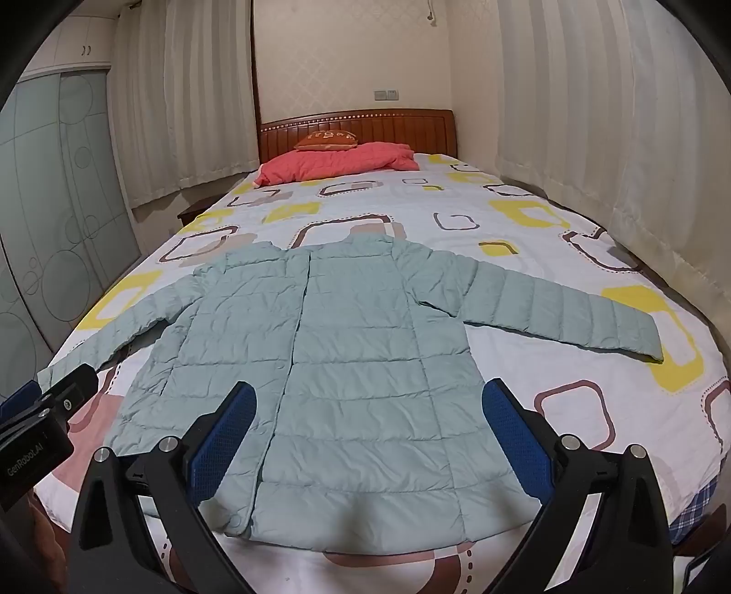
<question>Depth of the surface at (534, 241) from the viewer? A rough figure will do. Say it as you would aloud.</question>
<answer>Fifty-eight centimetres.</answer>
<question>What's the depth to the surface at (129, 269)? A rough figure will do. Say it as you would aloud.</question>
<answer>One hundred seventy-five centimetres.</answer>
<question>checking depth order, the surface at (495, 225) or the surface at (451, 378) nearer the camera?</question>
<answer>The surface at (451, 378).</answer>
